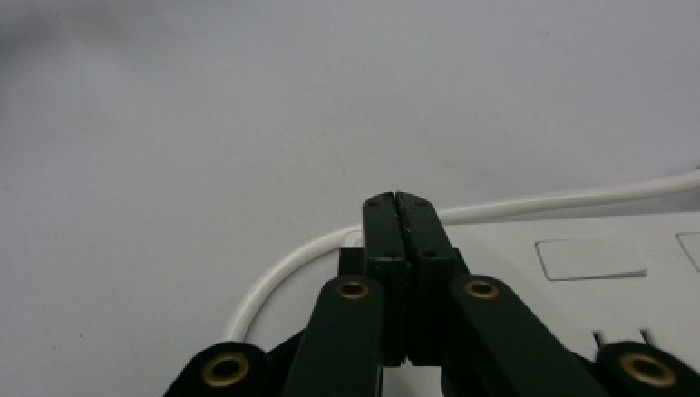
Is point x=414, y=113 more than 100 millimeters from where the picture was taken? Yep
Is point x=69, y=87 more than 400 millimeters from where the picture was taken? Nope
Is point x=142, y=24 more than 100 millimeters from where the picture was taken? Yep
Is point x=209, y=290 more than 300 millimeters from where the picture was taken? Nope
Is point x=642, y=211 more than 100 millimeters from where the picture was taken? Yep
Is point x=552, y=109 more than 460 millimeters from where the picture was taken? Nope
